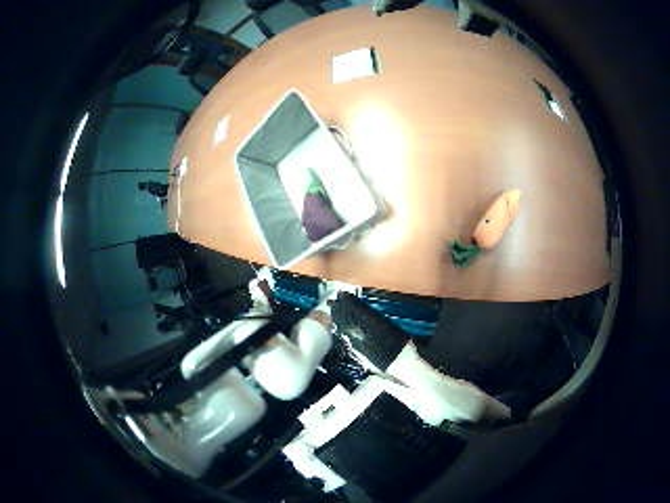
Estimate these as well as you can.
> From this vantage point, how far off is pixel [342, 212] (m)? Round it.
0.41 m.
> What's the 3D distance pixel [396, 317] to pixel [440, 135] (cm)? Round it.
52 cm.
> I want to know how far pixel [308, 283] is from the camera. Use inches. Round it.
22 in.
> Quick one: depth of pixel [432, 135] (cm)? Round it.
29 cm.
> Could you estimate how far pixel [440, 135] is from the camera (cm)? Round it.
28 cm.
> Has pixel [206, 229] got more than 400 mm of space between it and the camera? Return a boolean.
True
